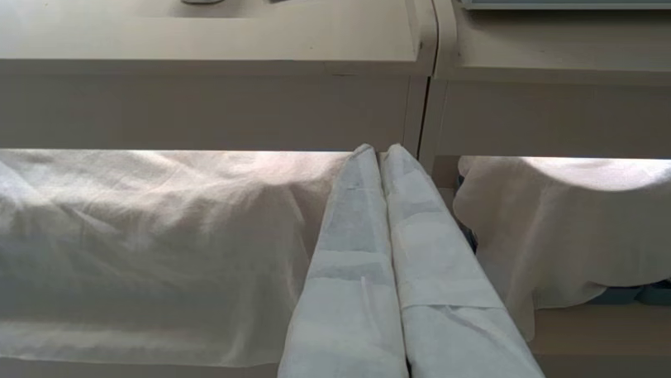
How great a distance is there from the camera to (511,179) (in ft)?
2.468

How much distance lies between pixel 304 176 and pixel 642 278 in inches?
20.42

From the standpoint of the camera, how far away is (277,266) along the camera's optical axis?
0.752 meters

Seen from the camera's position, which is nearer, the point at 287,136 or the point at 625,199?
the point at 287,136

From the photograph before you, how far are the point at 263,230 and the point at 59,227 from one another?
0.965 feet

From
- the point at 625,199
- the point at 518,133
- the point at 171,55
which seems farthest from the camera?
the point at 625,199

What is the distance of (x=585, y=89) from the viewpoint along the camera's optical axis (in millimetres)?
443

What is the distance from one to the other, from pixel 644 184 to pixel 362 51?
47.4 cm

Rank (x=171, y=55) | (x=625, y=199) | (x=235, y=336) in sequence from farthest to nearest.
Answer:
(x=235, y=336) > (x=625, y=199) > (x=171, y=55)

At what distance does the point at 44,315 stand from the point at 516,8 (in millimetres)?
776

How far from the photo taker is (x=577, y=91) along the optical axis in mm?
445

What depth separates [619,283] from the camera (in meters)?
0.794

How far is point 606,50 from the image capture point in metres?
0.451

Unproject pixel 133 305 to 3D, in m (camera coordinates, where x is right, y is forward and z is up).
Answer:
(-0.302, 0.797, -0.174)

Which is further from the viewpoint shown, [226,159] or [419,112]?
[226,159]

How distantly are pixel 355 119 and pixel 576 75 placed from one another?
0.604 feet

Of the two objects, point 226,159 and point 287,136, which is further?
point 226,159

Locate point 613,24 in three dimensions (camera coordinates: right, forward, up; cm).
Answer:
(24.7, 47.8, 14.6)

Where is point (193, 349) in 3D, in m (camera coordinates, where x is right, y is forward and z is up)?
(-0.210, 0.790, -0.237)

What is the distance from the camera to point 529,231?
751 millimetres

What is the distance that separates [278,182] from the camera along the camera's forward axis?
0.721 metres

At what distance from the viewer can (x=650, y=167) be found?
71.2 cm

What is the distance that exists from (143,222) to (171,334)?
0.577ft
